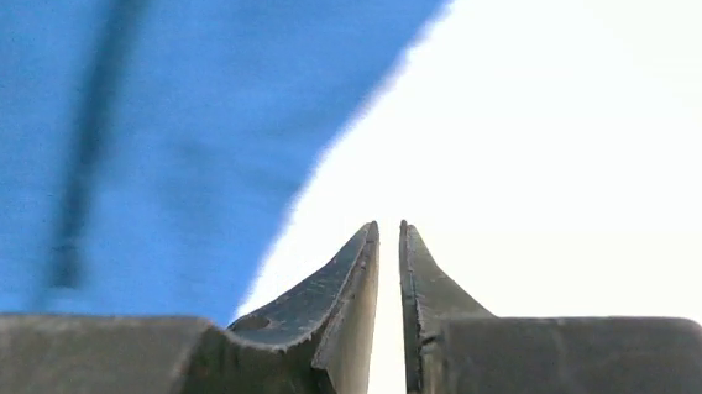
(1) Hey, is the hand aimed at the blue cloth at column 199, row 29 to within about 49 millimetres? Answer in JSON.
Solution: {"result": false}
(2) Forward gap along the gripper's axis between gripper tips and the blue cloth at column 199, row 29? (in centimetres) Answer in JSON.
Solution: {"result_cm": 7.8}
